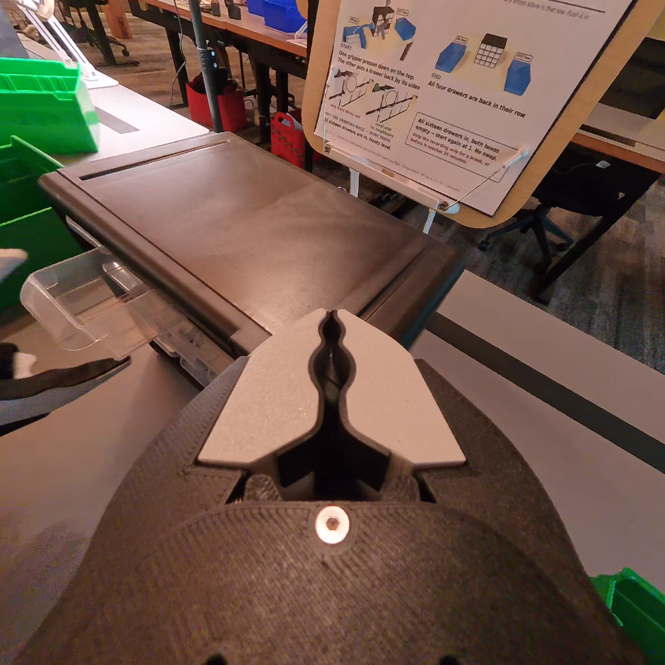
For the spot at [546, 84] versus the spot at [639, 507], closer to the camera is the spot at [546, 84].
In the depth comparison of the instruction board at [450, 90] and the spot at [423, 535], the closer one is the spot at [423, 535].
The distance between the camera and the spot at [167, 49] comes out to 368cm.
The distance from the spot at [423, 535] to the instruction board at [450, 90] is 42cm.
